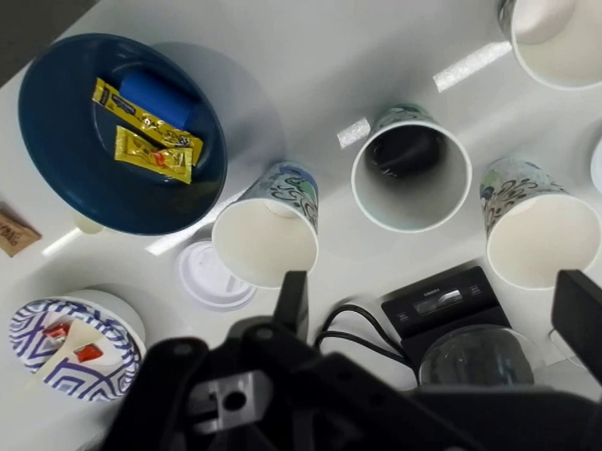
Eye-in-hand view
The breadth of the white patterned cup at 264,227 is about 103 mm.
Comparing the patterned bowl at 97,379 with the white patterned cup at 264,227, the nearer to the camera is the white patterned cup.
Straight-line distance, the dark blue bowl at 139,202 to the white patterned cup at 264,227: 135 mm.
